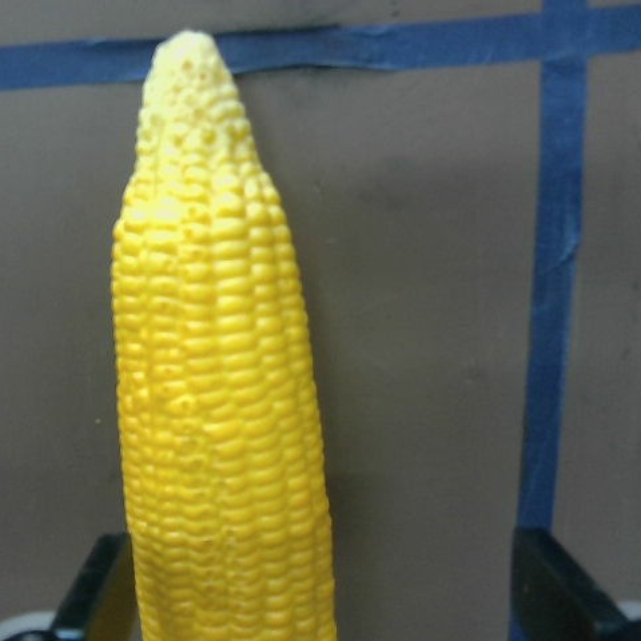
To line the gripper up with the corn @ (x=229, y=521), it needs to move 0.02m left.
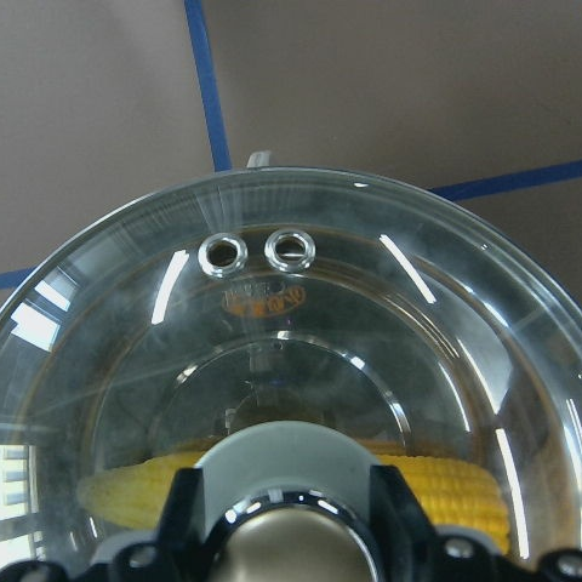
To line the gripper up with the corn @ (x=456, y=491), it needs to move 0.07m right.
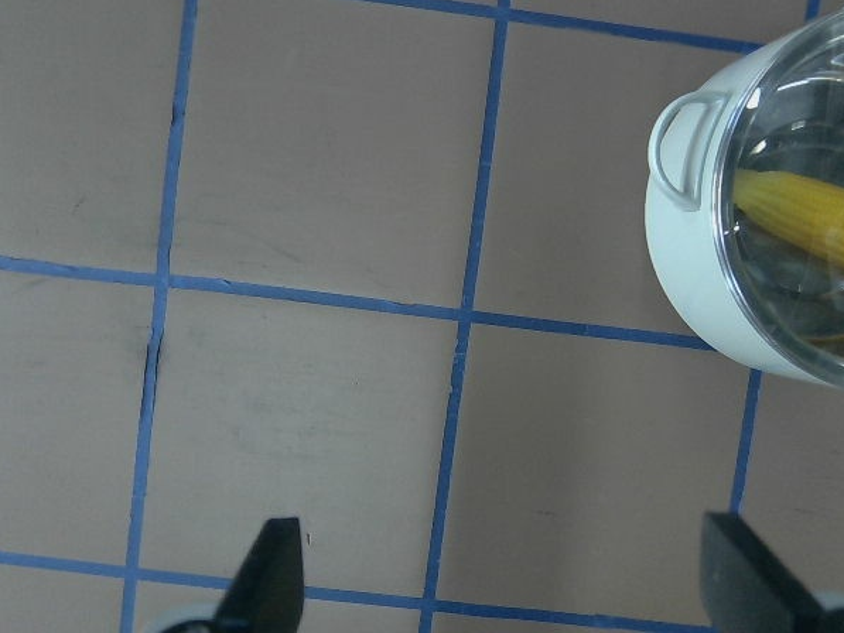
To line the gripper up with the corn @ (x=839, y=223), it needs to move 0.25m right.
